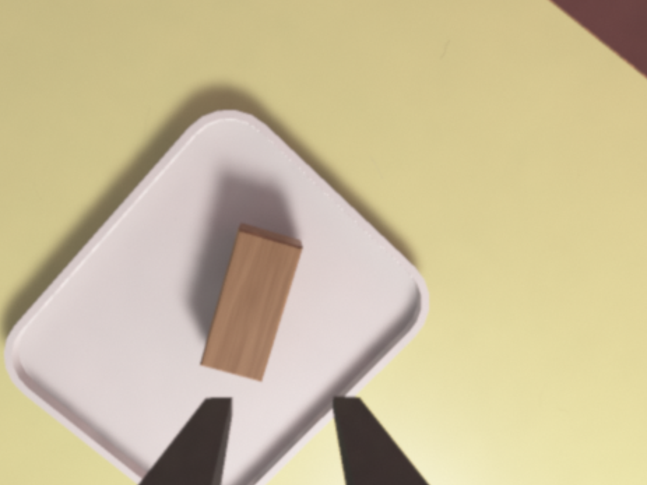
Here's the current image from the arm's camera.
distance the tray at (162, 298) and the block at (252, 302)
Report lengths in inches. Roughly is fine. Number only.
2

distance the spot at (616, 92) and the spot at (565, 290)
Report lengths in inches. Roughly is fine. Number only.
4

distance the spot at (252, 221) and the spot at (600, 484)
Report lengths in inches. Roughly is fine. Number only.
10

distance the spot at (133, 394) and the spot at (609, 197)
Report lengths in inches. Roughly is fine. Number only.
10

How far from the camera would you say the tray at (162, 298) is, in inches? Roughly is fine. Number only.
10

Camera distance of the block at (252, 302), in inches? Roughly is fine. Number only.
9

